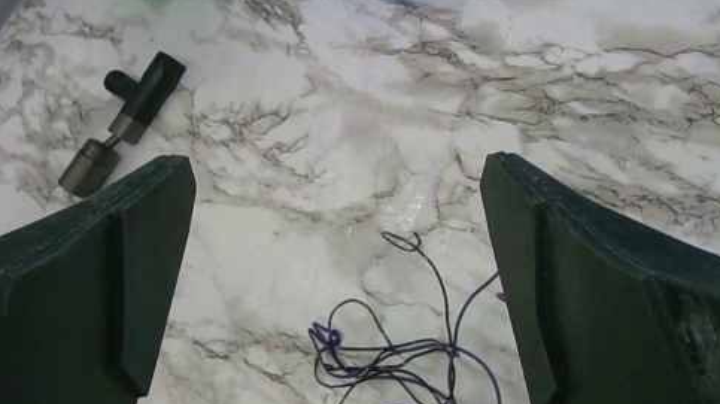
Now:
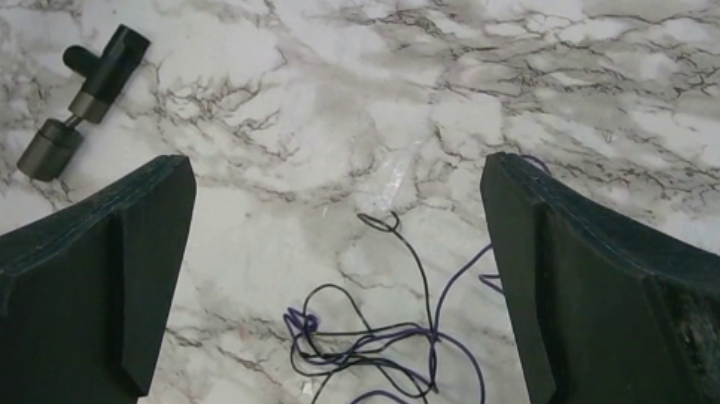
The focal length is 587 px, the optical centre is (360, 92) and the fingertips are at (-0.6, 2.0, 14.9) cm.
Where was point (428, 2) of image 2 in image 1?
[450, 34]
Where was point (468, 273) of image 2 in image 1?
[486, 292]
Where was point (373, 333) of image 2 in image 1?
[394, 348]
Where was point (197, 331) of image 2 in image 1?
[225, 344]
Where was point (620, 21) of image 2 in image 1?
[634, 54]
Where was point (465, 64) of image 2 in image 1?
[485, 93]
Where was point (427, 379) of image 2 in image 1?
[445, 393]
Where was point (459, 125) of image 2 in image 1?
[479, 151]
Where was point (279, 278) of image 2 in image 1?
[305, 294]
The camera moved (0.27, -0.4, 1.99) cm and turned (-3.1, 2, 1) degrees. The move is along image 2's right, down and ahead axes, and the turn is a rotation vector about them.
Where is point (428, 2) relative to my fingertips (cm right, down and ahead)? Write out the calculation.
Same point in image 1: (450, 34)
Lens distortion: small
Corrected for the turn = (450, 34) rotated by (3.1, -2, -1) degrees = (428, 1)
Shift in y = 1 − 2 = -1 px, too small to triangulate
Depth by eye ≈ 37.7 cm
Right of the camera = (x − centre x) × depth ÷ focal length = (428 − 360) × 37.7 ÷ 587 = 4.4 cm
Down from the camera = (y − centre y) × depth ÷ focal length = (2 − 92) × 37.7 ÷ 587 = -5.8 cm
Offset = (right, down, depth) − fingertips = (4.4, -5.8, 37.7) − (-0.6, 2.0, 14.9) = (5.0, -7.8, 22.8) cm
Between the fingers? no
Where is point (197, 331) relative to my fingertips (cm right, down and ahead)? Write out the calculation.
Same point in image 1: (225, 344)
Lens distortion: small
Corrected for the turn = (225, 344) rotated by (3.1, -2, -1) degrees = (211, 312)
Shift in y = 312 − 331 = -19 px
Pixels from centre = 312 − 92 = 220 px
Depth = (focal length × move down − pixels from centre × move ahead) ÷ shift = (587 × (-0.4) − 220 × 1.99) ÷ (-19) = (-234.8 − 437.8) ÷ (-19) = -672.6 ÷ (-19) = 35.4 cm
Right of the camera = (x − centre x) × depth ÷ focal length = (197 − 360) × 35.4 ÷ 587 = -9.8 cm
Down from the camera = (y − centre y) × depth ÷ focal length = (331 − 92) × 35.4 ÷ 587 = 14.4 cm
Offset = (right, down, depth) − fingertips = (-9.8, 14.4, 35.4) − (-0.6, 2.0, 14.9) = (-9.2, 12.4, 20.5) cm
Between the fingers? no
